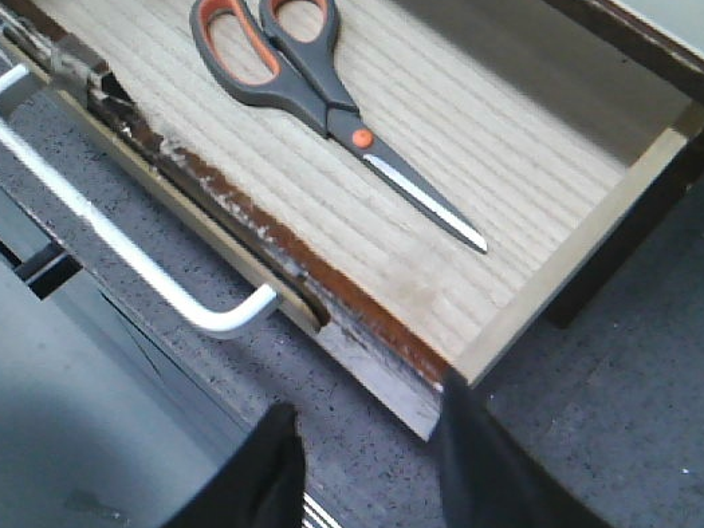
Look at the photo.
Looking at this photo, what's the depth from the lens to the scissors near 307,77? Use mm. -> 328 mm
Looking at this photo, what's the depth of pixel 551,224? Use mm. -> 302 mm
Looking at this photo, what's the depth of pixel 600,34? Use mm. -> 251 mm
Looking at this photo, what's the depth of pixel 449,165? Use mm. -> 316 mm
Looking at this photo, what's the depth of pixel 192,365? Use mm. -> 395 mm
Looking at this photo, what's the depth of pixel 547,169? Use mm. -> 315 mm
